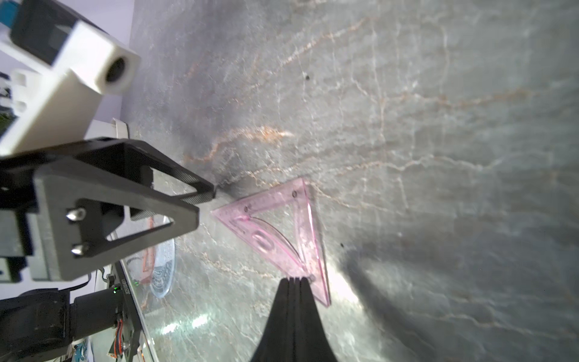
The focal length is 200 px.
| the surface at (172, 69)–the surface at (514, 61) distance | 34.8cm |
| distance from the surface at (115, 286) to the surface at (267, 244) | 42.2cm |
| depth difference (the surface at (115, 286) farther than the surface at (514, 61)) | 31.2cm |
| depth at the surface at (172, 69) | 29.1cm |
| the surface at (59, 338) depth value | 30.0cm |
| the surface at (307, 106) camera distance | 13.1cm |
